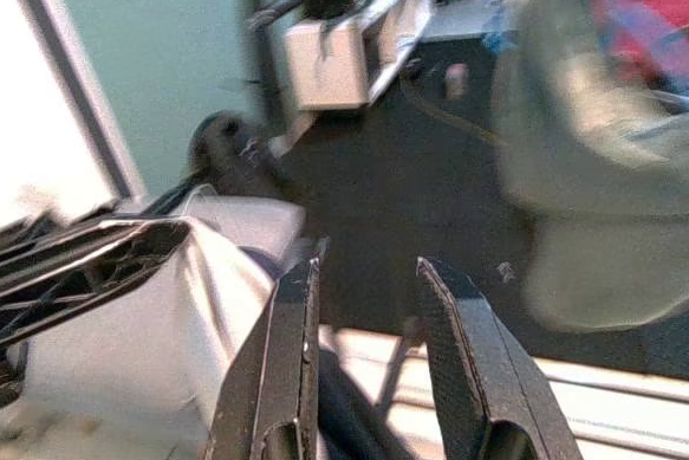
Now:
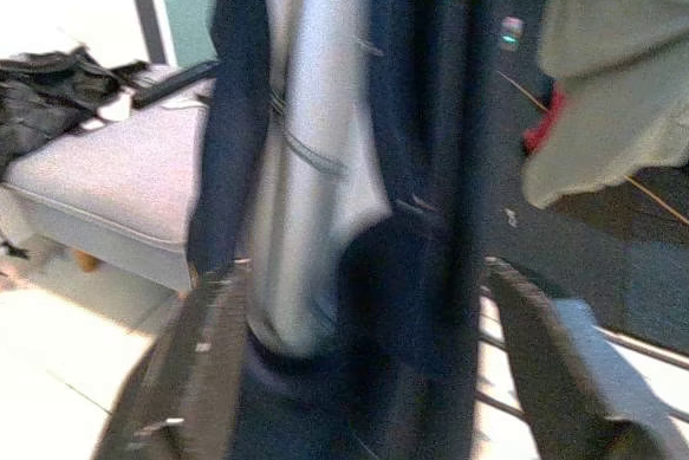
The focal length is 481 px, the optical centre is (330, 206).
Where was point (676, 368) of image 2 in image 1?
out of view
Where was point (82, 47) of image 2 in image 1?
[44, 211]
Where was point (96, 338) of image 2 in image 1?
out of view
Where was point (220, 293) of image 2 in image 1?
on the gripper
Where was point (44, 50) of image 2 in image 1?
[6, 220]
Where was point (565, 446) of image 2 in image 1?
on the gripper
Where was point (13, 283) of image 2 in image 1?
out of view
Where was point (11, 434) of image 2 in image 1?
out of view
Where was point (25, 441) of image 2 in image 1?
out of view
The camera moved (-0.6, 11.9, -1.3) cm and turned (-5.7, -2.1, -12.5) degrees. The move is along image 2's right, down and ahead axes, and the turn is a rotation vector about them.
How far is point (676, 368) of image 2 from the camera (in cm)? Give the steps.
In image 1: out of view, so can't triangulate
Depth ≈ 93.8 cm
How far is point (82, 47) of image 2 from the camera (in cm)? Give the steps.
In image 1: (44, 211)
Lens distortion: small
With the camera's turn undone = (44, 211) rotated by (5.7, 2.1, 12.5) degrees = (75, 104)
Disparity in y = 104 - 47 = 57 px
Pixels from centre = 104 - 206 = -102 px
Depth = (focal length · move down - pixels from centre · move ahead) / disparity = (481 · 11.9 - (-102) · (-1.3)) / 57 = (5723.9 - 132.6) / 57 = 5591.3 / 57 = 98.1 cm
